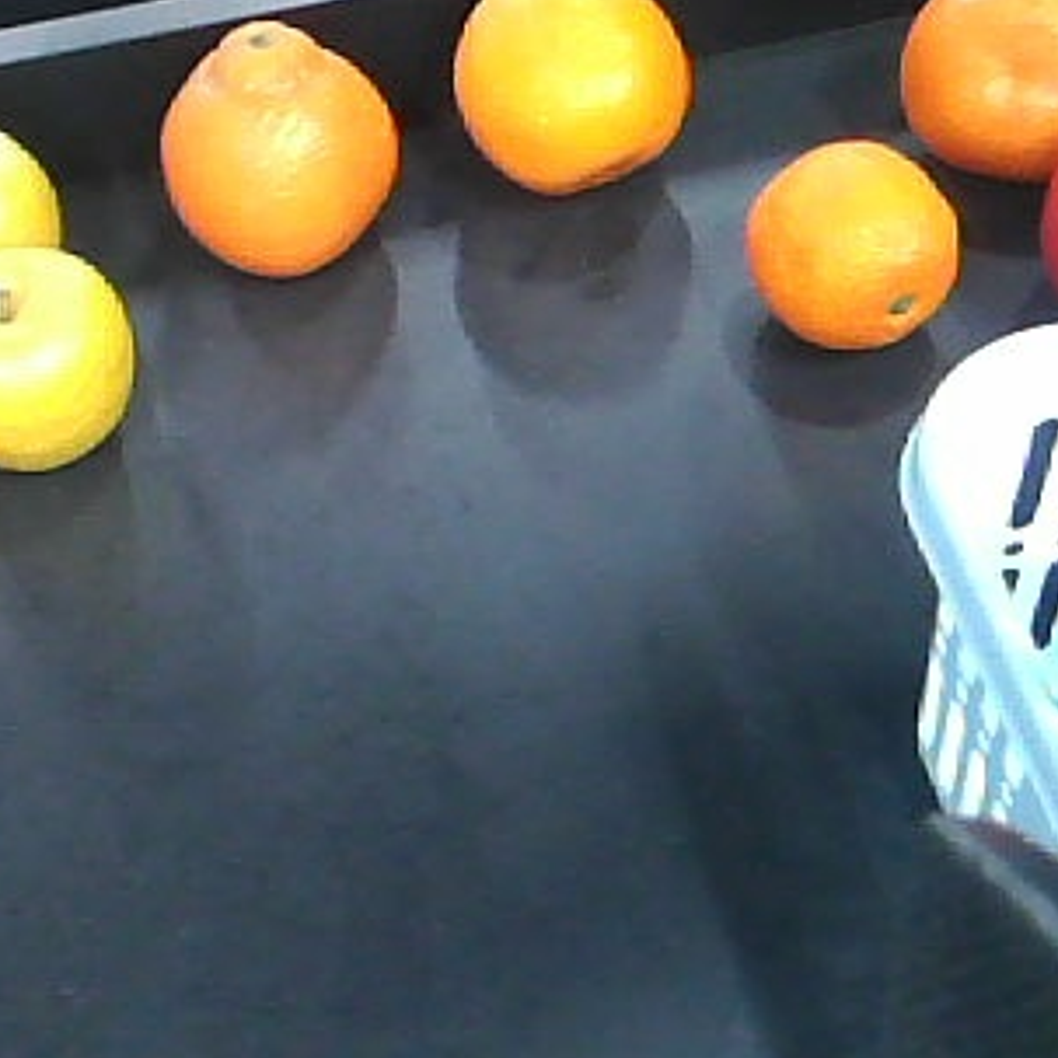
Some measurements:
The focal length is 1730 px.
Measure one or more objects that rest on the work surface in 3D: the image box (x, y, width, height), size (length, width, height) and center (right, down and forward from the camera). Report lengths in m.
orange fruit: [747, 140, 213, 209]; [0.069, 0.056, 0.070]; [0.117, -0.095, 0.658] m

